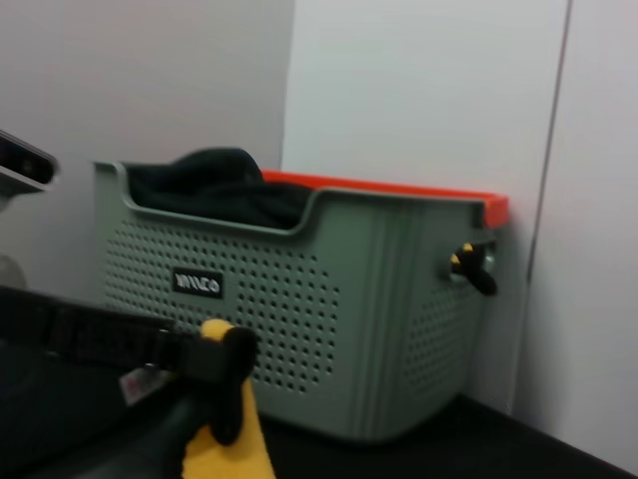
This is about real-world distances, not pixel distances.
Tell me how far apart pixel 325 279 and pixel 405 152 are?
31.4 cm

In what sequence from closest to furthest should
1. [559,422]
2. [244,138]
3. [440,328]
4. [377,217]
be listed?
1. [377,217]
2. [440,328]
3. [559,422]
4. [244,138]

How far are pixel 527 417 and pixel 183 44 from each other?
591mm

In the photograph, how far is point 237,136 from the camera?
32.93 inches

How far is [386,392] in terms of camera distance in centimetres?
44.9

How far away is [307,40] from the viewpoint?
0.839 meters

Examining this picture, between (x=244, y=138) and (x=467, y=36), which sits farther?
(x=244, y=138)

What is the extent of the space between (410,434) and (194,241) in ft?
0.775

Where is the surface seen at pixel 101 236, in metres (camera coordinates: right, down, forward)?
(-0.212, -0.006, 0.572)

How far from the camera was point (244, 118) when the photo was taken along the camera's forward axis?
2.750 ft

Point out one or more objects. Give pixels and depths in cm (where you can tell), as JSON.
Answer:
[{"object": "box", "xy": [380, 328], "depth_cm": 43.6}, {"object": "orange strip", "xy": [398, 188]}]

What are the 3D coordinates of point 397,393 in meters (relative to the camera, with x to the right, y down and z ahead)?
(0.054, 0.114, 0.457)

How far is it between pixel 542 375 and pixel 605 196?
0.597 ft

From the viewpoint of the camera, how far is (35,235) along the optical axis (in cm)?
70.1

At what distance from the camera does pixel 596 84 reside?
0.546 m

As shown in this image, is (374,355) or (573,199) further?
(573,199)

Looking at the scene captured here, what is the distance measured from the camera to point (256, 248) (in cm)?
47.3

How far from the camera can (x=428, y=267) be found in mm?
452
